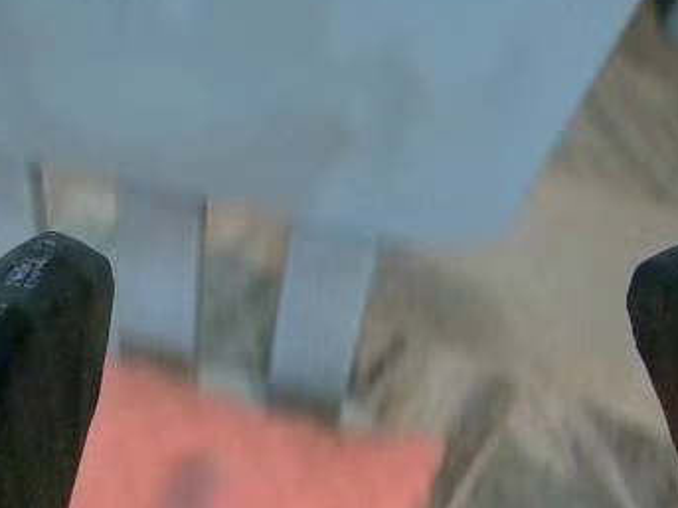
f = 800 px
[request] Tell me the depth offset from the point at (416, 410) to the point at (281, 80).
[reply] -0.54 meters
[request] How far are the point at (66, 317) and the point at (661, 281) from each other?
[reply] 0.07 meters
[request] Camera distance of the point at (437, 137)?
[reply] 0.32 meters
